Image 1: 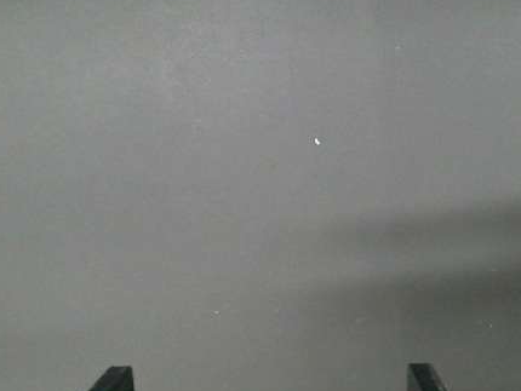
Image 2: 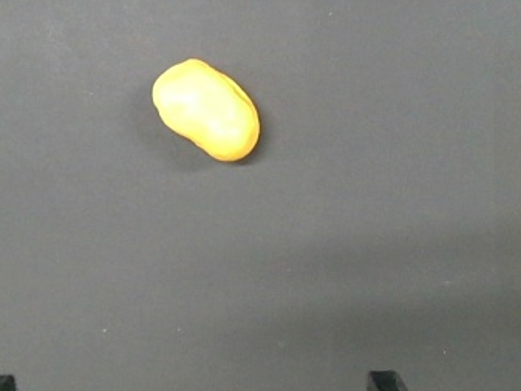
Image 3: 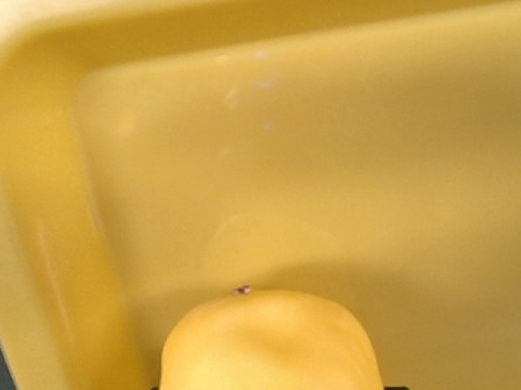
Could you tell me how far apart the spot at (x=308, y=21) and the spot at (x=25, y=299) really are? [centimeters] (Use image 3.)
10.2

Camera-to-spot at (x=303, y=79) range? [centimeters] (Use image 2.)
50.7

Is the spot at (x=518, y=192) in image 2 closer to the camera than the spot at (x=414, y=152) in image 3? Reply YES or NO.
NO

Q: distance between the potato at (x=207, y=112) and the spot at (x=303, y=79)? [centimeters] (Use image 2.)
10.0

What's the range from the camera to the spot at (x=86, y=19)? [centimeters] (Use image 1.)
48.9

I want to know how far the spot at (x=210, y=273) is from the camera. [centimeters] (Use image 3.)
16.9

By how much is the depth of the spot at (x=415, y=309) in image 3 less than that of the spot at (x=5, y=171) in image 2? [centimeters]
33.3

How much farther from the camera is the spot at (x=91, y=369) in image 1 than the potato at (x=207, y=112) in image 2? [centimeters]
9.6

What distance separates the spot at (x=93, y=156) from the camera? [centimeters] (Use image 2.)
50.7

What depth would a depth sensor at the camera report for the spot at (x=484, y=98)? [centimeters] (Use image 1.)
45.7

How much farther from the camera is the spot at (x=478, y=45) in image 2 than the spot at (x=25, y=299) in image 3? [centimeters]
36.2

